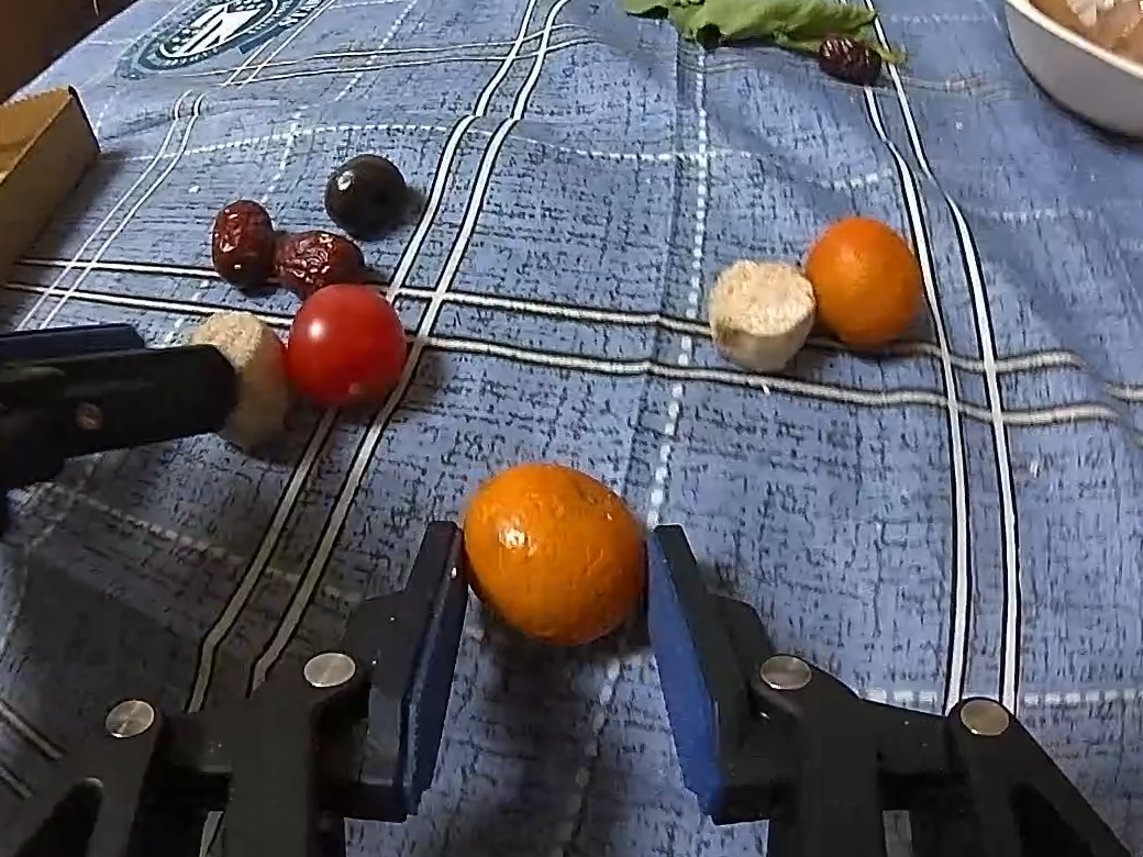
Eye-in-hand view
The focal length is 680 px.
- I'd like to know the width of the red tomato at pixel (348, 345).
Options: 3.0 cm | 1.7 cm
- 3.0 cm
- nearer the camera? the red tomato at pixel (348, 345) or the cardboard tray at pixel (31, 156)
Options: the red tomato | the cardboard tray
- the red tomato
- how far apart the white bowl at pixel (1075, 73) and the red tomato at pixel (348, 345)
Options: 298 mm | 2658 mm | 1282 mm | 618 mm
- 298 mm
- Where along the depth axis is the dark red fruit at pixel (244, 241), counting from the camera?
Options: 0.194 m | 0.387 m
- 0.194 m
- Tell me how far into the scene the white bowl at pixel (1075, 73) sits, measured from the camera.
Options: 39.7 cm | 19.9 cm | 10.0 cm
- 19.9 cm
